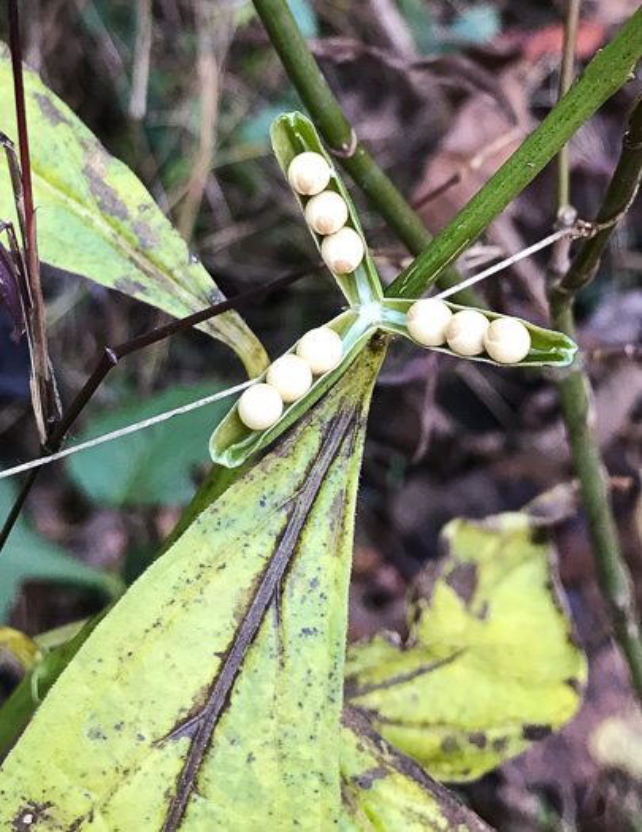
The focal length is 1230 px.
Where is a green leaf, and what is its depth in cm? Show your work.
Location: (476, 653)
Edge pixels: (422, 761), (536, 523)
Span in pixels = sqrt((536 - 422)**2 + (761 - 523)**2) = 264 px
Actual span ~ 3.8 cm
Distance = focal length * actual span / span in pixels = 1230 * 3.8 / 264 = 17.7 cm
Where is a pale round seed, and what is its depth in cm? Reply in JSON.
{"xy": [290, 377], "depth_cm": 11.8}
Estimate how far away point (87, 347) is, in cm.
23.7
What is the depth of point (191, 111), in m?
0.24
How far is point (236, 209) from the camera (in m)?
0.24
